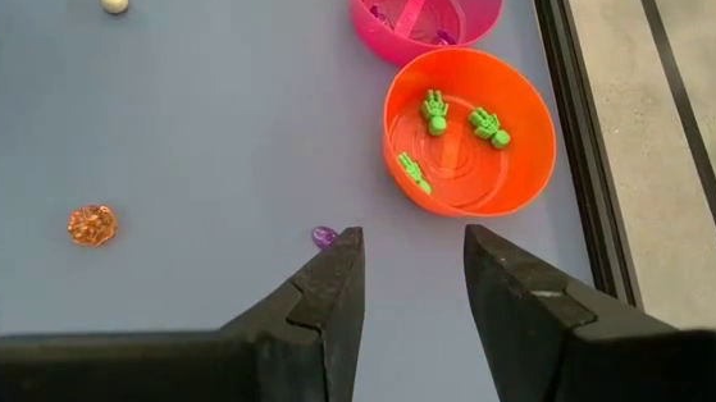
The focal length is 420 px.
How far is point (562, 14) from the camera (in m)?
0.359
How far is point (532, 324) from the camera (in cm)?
6.8
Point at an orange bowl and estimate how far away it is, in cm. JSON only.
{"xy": [469, 137], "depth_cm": 31.2}
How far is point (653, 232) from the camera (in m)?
1.294
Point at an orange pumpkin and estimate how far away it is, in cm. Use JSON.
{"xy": [90, 223], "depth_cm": 23.6}
